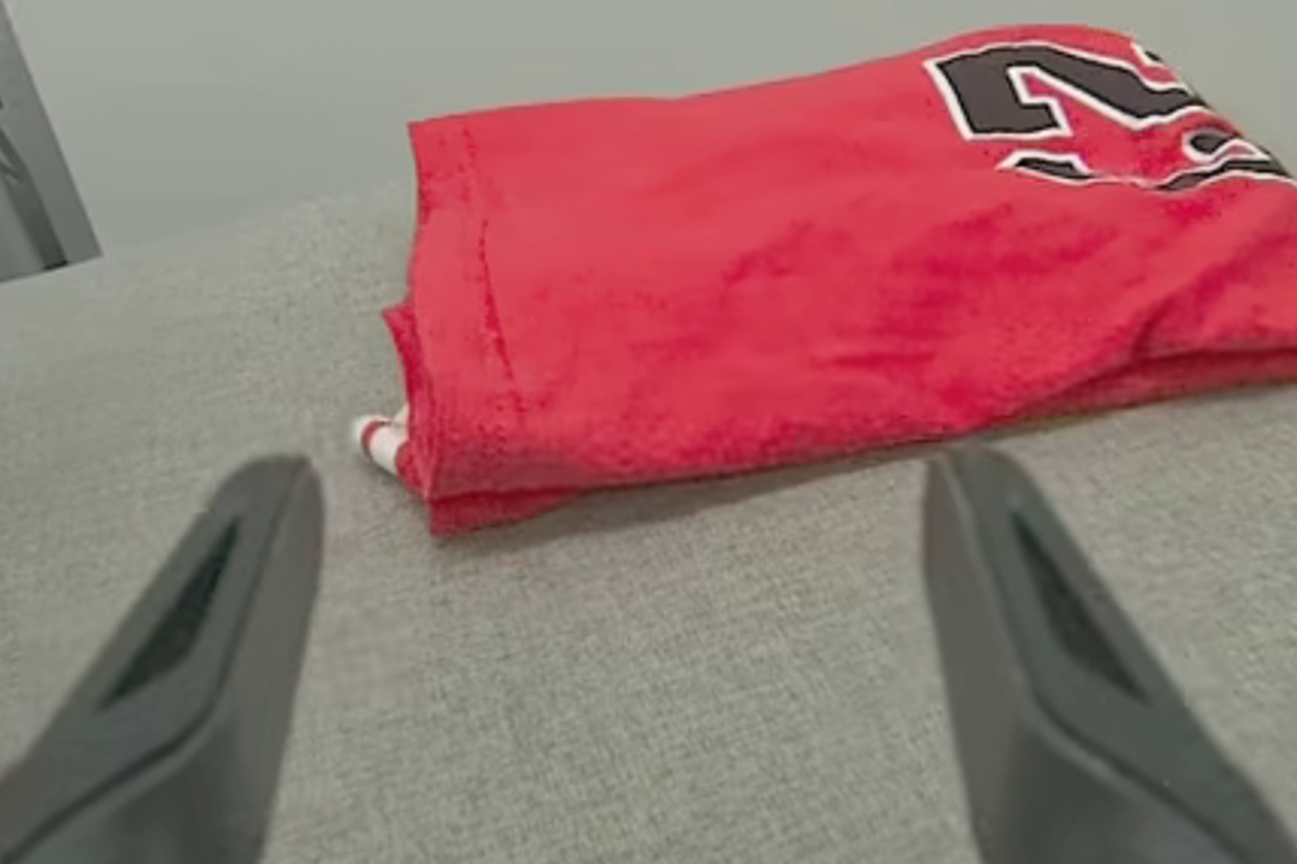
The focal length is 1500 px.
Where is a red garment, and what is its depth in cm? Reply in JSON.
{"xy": [946, 241], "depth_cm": 32.1}
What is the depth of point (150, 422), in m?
0.356
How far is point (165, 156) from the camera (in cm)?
75.7
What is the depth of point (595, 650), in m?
0.267
